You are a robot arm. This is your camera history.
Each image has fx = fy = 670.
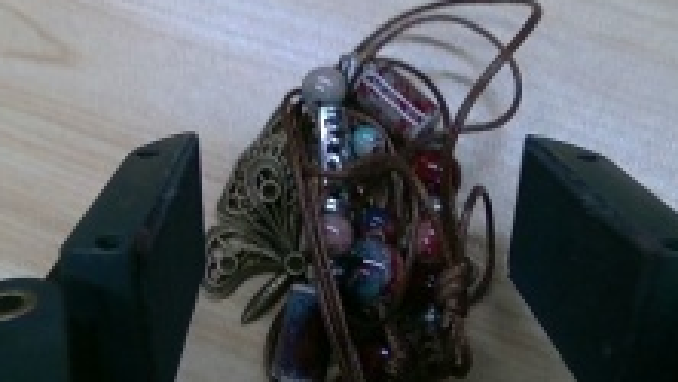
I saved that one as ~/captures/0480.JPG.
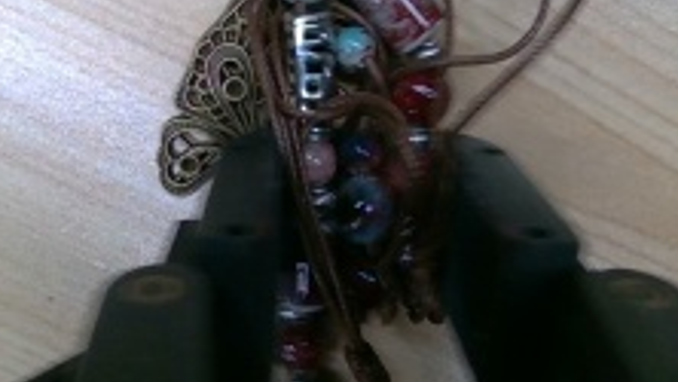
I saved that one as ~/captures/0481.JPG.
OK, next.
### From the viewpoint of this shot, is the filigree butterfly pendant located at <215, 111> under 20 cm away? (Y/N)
Y

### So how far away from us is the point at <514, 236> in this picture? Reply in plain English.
Looks like 7.3 cm.

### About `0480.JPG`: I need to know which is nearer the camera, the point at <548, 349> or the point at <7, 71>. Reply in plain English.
The point at <548, 349> sits closer.

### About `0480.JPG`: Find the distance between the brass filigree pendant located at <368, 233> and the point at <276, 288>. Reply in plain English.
The distance is about 2.1 cm.

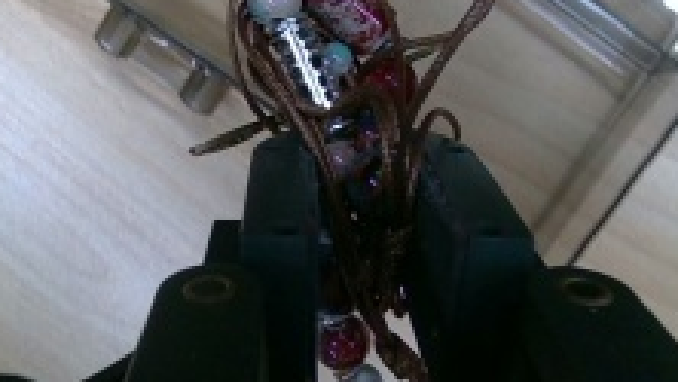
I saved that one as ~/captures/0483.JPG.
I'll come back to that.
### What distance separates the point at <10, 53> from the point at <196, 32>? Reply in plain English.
Best guess: 5.1 cm.

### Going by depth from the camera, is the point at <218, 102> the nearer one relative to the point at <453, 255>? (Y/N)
N

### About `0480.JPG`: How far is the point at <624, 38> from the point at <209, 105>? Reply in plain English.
About 8.1 cm.

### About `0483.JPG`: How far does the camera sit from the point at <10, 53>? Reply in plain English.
Approximately 17.2 cm.

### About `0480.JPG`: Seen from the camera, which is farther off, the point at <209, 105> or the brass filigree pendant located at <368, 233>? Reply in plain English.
The point at <209, 105> is further away.

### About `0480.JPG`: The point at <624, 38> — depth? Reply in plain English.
Depth: 12.8 cm.

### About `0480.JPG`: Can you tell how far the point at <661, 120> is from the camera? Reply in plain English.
Roughly 12.3 cm from the viewpoint.

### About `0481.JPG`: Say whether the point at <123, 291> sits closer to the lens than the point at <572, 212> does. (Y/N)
Y

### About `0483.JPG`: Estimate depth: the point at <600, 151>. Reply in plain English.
Around 18.8 cm.

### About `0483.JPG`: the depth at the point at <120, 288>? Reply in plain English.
Its depth is about 18.3 cm.

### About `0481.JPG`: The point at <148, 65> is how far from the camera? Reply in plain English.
10.5 cm, roughly.

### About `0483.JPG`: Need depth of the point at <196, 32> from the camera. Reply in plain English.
Looks like 17.5 cm.

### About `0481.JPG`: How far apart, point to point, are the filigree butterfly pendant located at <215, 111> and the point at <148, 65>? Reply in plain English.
Somewhere around 1.4 cm.

